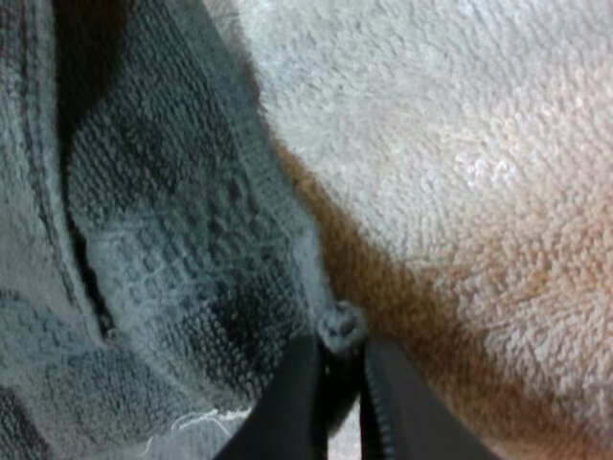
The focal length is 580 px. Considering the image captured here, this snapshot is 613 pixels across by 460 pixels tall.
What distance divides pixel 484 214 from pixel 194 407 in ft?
0.283

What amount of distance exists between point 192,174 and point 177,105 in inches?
0.71

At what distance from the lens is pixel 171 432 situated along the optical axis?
0.153 metres

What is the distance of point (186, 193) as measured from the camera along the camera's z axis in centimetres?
14.6

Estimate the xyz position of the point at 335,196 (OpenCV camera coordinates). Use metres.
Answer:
(0.005, -0.010, 0.141)

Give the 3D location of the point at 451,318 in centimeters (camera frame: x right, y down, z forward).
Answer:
(3.1, 1.8, 13.3)

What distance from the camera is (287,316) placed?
0.140 meters

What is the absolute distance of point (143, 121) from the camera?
148 millimetres

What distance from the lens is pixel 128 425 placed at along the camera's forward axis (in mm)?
154

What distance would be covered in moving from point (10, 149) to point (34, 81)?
0.018 metres

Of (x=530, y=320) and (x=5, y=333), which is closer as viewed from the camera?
(x=530, y=320)

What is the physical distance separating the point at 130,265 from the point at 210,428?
0.047 m

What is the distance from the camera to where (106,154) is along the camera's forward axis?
0.148 meters

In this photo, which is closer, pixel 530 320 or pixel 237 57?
pixel 530 320

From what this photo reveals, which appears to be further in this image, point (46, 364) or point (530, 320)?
point (46, 364)

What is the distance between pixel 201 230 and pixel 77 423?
63 millimetres

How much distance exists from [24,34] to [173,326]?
0.262ft

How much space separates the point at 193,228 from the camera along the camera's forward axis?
0.145 meters

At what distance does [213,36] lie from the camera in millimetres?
146

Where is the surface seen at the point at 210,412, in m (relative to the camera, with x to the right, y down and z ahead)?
(-0.026, 0.044, 0.150)

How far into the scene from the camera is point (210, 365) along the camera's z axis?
5.54 inches
